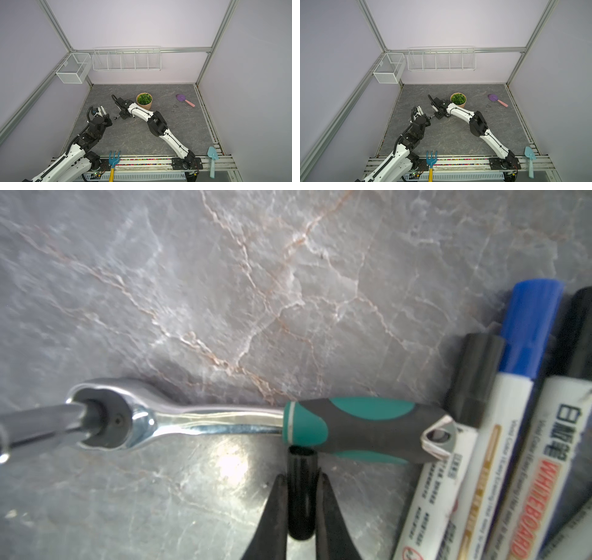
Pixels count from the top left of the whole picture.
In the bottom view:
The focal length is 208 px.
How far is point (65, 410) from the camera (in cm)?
7.3
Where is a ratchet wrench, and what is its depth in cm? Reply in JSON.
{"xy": [352, 427], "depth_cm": 7.8}
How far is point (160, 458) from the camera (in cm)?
9.9
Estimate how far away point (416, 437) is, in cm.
7.7
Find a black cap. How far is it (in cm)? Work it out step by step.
Pixel: (301, 464)
Endpoints: (299, 540), (304, 447)
Size in the image = √((304 − 299)² + (540 − 447)²) = 93 px
True size ≈ 3.8 cm
Depth = focal length × true size / size in the image = 208 × 3.8 / 93 = 8.5 cm
